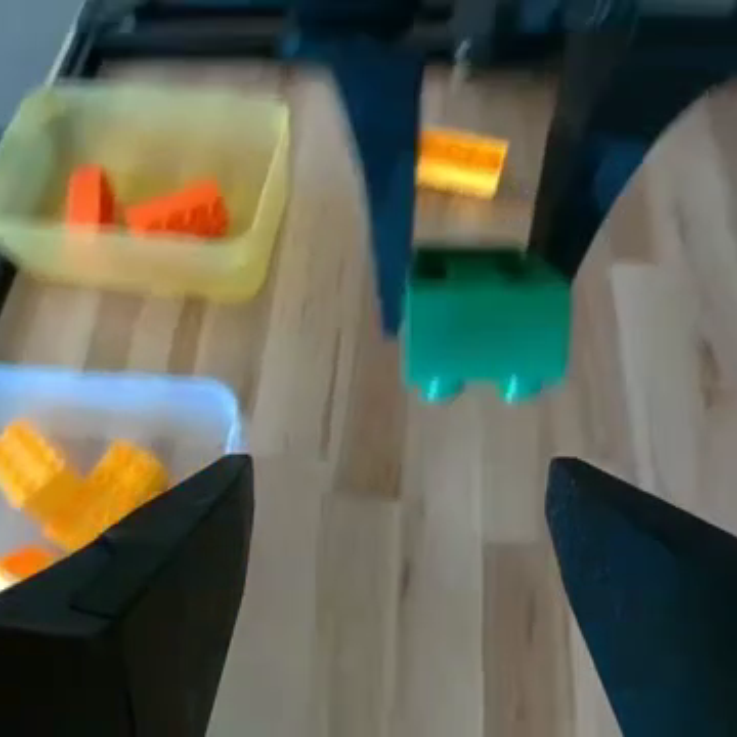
Q1. To move the green block near 486,310 away from the middle of the image, do I slide it left or right?
A1. right

Q2. Which side of the image centre has room free of the green block near 486,310, left or right?
A2. left

